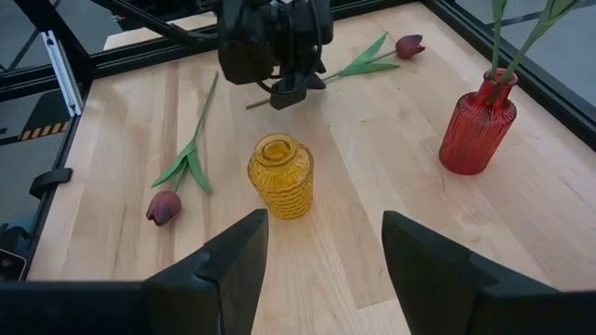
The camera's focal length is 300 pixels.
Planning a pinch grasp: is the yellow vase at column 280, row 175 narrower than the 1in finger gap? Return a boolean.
false
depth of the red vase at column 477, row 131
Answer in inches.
12.7in
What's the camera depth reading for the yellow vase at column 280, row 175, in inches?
12.0in
